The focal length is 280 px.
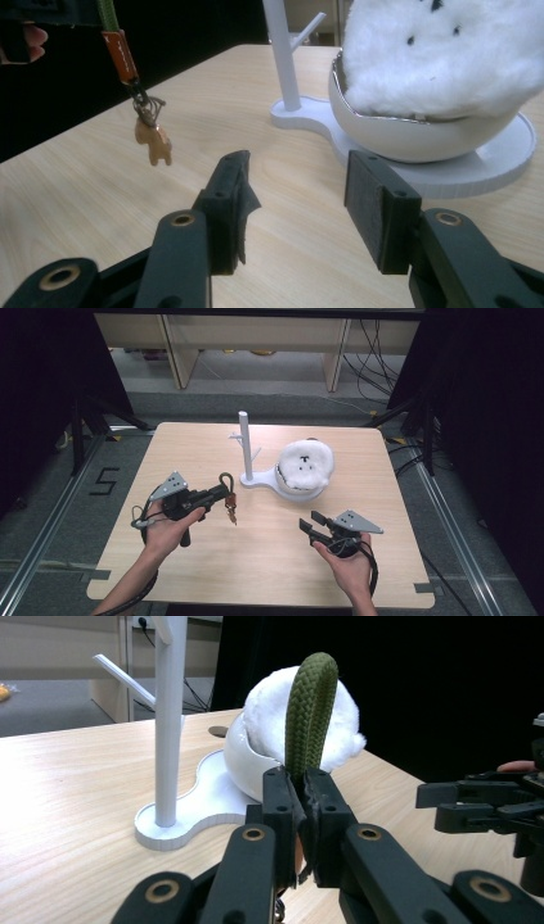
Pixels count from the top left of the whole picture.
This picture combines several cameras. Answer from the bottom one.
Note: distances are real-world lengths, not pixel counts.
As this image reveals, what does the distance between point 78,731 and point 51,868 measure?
248mm

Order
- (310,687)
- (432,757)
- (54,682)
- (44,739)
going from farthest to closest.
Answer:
(54,682) → (432,757) → (44,739) → (310,687)

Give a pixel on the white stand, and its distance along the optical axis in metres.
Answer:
(168, 725), 0.219 metres

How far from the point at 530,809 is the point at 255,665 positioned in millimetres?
1252

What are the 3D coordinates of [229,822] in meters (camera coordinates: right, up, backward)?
(-0.046, -0.062, -0.319)

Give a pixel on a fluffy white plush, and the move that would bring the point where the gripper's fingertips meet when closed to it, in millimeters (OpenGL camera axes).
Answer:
[272,713], offset (-9, 66, -179)

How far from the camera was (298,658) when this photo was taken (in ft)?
4.00

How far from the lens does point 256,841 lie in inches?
2.68

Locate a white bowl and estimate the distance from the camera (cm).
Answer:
[248,766], 29.3 cm

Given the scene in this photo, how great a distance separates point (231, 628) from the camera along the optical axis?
1.33 metres

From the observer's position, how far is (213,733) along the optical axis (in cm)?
50.2

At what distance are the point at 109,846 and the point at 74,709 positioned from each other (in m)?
1.89

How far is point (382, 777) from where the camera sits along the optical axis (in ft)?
1.65

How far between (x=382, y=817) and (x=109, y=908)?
13.47 inches

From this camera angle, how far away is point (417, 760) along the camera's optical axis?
959 millimetres

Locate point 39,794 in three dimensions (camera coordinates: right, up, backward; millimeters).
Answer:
(-244, -27, -290)

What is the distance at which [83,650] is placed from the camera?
1295 mm

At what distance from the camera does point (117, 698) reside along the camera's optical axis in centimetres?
159.1

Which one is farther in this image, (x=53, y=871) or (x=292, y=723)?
(x=53, y=871)

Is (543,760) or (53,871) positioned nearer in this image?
(53,871)
